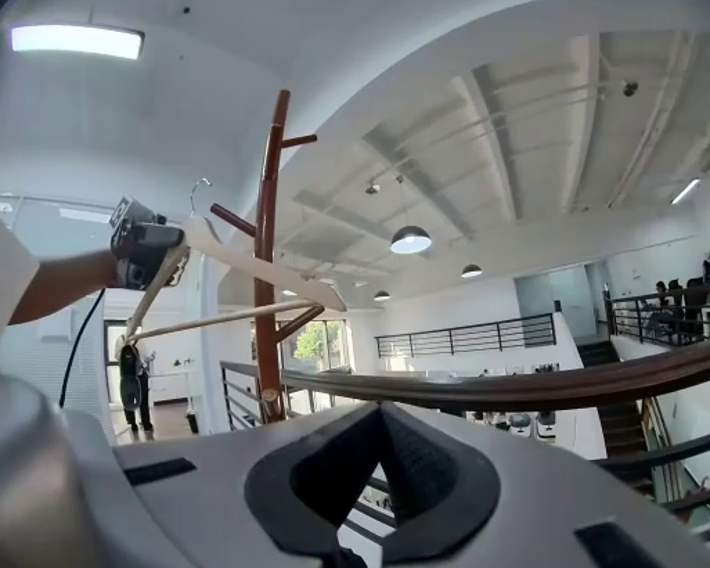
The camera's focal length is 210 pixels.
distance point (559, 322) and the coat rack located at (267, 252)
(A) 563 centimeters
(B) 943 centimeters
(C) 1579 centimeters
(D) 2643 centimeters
A
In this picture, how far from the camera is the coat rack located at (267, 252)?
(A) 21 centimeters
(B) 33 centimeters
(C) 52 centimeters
B
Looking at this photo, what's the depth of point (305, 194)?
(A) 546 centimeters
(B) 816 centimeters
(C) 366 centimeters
C
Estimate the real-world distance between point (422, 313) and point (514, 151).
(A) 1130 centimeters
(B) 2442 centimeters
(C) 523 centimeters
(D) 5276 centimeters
C
